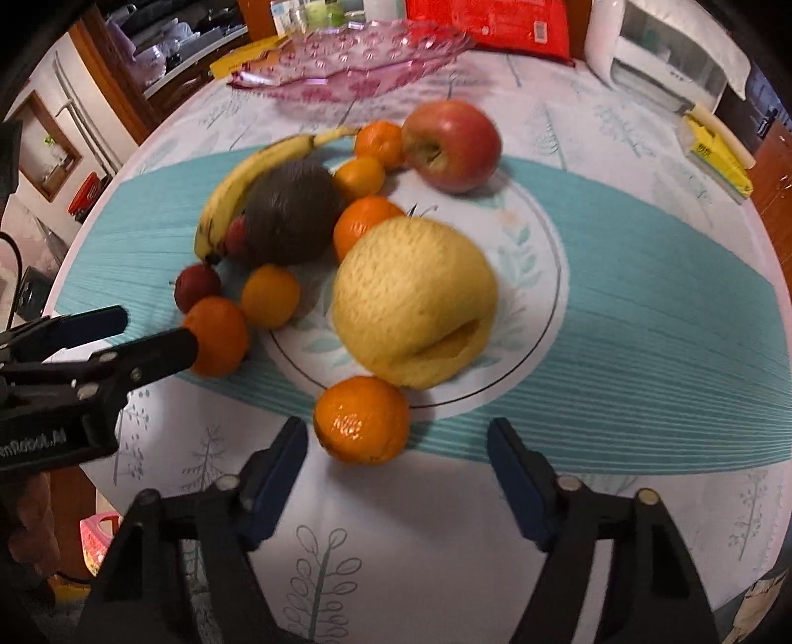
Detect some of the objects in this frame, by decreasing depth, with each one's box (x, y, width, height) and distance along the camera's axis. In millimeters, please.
- yellow banana: [194, 126, 165, 137]; 173 mm
- red apple: [174, 263, 47, 52]; 152 mm
- red apple: [402, 100, 100, 94]; 145 mm
- dark avocado: [245, 160, 101, 106]; 133 mm
- yellow pear: [332, 217, 166, 172]; 90 mm

